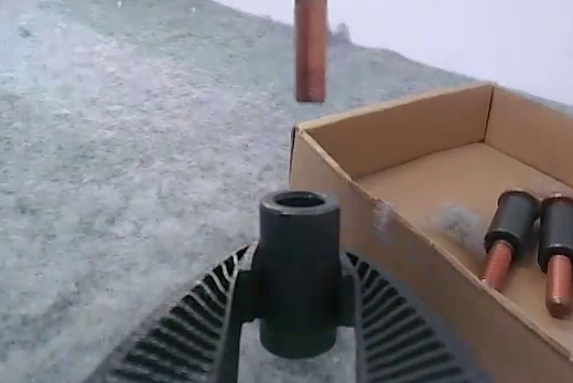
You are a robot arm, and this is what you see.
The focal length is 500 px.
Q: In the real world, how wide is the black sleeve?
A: Just about 1.9 centimetres.
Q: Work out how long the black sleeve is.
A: 3.8 centimetres end to end.
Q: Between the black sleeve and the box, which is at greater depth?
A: Farther: the box
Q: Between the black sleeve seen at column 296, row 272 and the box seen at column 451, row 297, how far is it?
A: Estimated: 7.4 centimetres.
